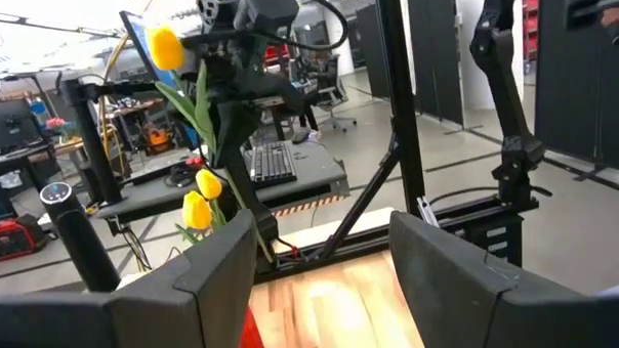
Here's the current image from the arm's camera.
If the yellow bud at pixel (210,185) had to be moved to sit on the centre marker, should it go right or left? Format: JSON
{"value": "right"}
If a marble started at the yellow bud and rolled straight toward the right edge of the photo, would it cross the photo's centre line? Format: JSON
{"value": "yes"}
